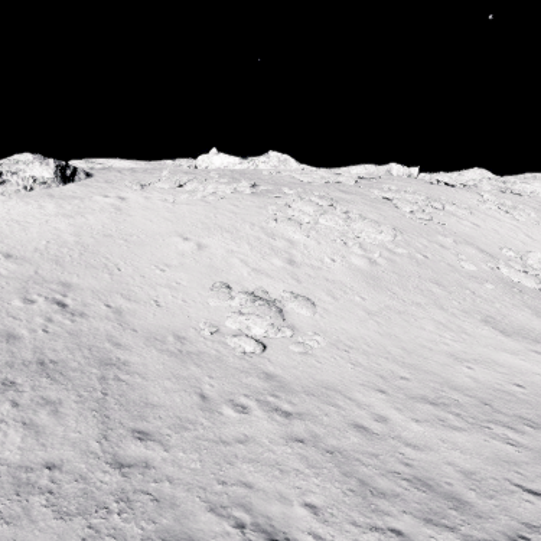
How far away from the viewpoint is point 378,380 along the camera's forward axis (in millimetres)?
15632

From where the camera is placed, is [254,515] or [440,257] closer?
[254,515]

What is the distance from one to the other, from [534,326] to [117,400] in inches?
732

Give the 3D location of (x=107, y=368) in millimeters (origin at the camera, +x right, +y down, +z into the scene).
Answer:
(-4679, 2713, 13572)

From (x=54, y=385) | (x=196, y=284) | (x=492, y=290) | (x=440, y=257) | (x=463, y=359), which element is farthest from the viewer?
(x=440, y=257)

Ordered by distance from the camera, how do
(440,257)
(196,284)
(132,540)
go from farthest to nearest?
1. (440,257)
2. (196,284)
3. (132,540)

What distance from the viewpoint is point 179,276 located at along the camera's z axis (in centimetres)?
2045

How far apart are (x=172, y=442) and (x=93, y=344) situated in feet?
16.6

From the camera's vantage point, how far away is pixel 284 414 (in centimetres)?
1296

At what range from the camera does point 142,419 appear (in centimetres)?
1173

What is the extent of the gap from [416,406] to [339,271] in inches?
383

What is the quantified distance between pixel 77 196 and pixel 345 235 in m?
17.2

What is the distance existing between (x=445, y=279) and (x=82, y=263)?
17.8m

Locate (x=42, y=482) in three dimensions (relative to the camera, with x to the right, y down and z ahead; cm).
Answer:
(-437, 397, 933)

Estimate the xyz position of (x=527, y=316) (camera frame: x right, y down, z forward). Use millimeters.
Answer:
(12098, 2016, 22644)

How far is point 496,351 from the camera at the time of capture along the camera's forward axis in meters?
19.1

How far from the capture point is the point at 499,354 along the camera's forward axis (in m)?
18.9

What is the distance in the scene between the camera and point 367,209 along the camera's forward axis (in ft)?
107

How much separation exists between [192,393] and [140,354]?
8.04 ft

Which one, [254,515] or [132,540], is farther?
[254,515]

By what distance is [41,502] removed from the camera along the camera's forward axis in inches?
349

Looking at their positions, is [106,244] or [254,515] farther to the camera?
[106,244]

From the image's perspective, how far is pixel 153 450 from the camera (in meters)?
10.8
